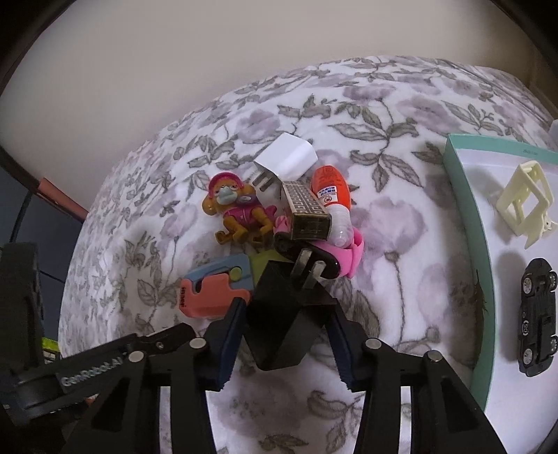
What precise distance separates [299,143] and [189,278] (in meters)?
0.147

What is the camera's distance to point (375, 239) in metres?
0.139

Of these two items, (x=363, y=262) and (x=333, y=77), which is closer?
(x=363, y=262)

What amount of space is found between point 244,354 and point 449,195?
197 mm

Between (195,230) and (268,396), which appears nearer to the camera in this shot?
(268,396)

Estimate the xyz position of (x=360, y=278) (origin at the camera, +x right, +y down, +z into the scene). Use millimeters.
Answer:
(51, 21, 133)

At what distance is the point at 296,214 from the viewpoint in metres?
0.105

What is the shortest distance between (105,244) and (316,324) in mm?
435

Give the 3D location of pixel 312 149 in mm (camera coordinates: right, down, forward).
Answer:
(25, -83, 169)

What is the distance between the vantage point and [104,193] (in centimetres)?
47.9

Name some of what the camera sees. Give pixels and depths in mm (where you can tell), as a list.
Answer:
- cream plastic clip (525, 203)
- black toy car (535, 314)
- black square plug adapter (286, 314): 95 mm
- teal-rimmed white tray (467, 224)
- patterned brown box (307, 213): 106 mm
- white plug charger (288, 157): 167 mm

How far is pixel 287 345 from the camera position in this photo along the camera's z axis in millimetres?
100

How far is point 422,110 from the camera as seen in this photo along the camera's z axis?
163mm

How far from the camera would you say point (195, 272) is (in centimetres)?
16.6

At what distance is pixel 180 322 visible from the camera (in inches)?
6.89

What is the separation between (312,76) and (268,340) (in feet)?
1.186

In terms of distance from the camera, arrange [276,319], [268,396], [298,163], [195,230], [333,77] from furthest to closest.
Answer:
[333,77]
[195,230]
[298,163]
[268,396]
[276,319]

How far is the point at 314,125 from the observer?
8.19 inches
